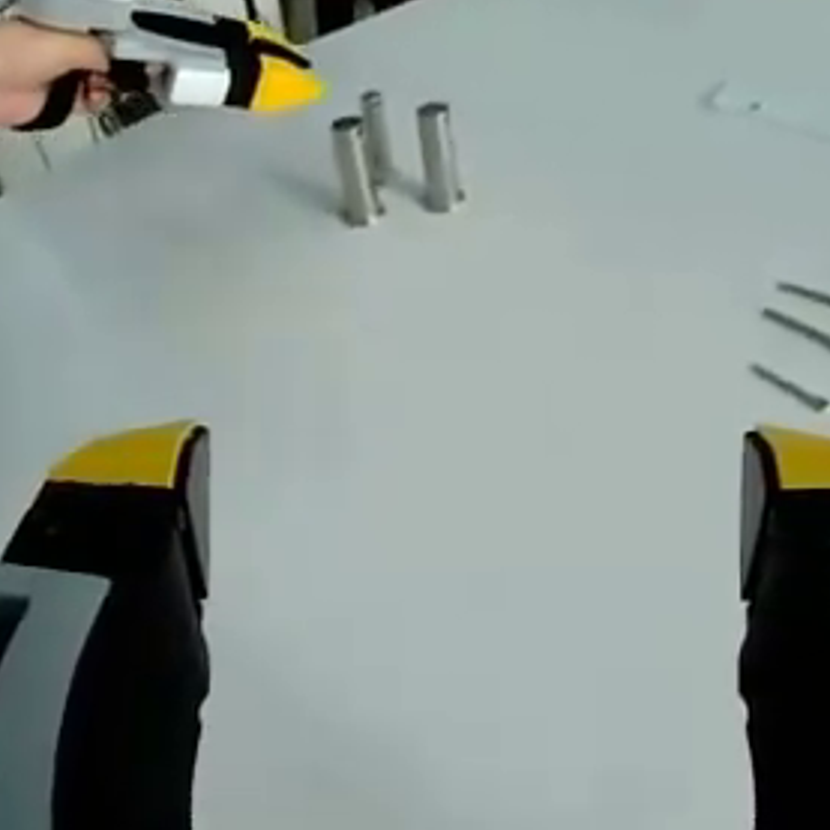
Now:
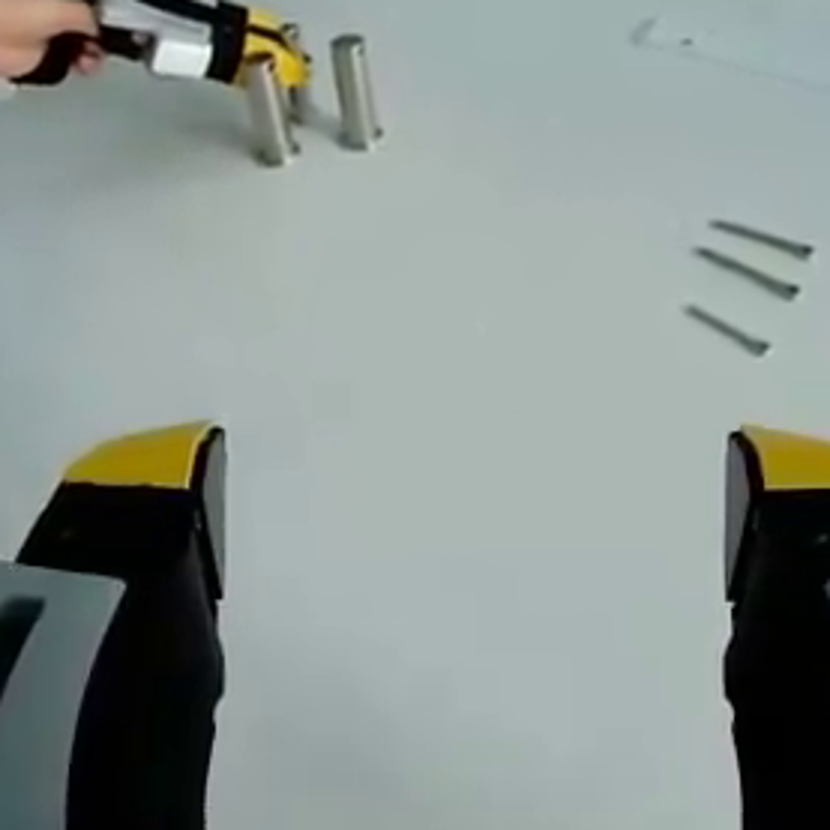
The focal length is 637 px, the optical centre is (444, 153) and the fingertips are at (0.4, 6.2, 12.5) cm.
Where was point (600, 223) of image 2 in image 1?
[670, 286]
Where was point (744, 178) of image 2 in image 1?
[806, 240]
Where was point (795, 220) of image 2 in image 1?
out of view
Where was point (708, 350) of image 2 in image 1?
[770, 407]
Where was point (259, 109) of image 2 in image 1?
[347, 172]
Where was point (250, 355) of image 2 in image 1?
[317, 402]
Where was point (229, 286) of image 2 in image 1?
[311, 339]
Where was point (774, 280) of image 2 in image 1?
out of view
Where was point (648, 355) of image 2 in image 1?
[708, 413]
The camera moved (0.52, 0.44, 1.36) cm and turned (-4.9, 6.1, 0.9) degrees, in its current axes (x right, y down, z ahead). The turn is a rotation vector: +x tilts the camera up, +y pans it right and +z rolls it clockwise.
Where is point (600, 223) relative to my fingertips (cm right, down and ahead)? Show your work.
In image 1: (670, 286)
Lens distortion: small
With the camera's turn undone = (670, 286) rotated by (4.9, -6.1, -0.9) degrees = (595, 224)
Shift in x = 595 − 600 = -5 px, too small to triangulate
Depth by eye ≈ 29.9 cm
Right of the camera ≈ 7.5 cm
Down from the camera ≈ 3.4 cm
From the fingertips = (right, down, depth) − fingertips = (7.5, 3.4, 29.9) − (0.4, 6.2, 12.5) = (7.1, -2.8, 17.4) cm
Would closing now pinch that exact spot? no
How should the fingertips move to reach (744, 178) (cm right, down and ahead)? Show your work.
In image 1: (806, 240)
Lens distortion: too large to triangulate
Depth by eye ≈ 32.0 cm
Right of the camera ≈ 16.4 cm
Down from the camera ≈ 1.4 cm
From the fingertips = (right, down, depth) − fingertips = (16.4, 1.4, 32.0) − (0.4, 6.2, 12.5) = (16.0, -4.8, 19.5) cm
Would closing now pinch that exact spot? no
